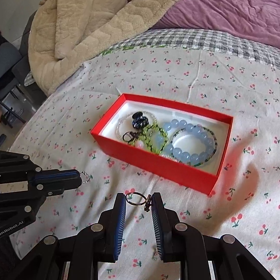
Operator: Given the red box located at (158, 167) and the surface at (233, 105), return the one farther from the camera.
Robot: The surface at (233, 105)
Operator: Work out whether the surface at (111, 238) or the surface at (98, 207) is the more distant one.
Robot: The surface at (98, 207)
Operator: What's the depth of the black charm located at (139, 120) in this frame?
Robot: 221 millimetres
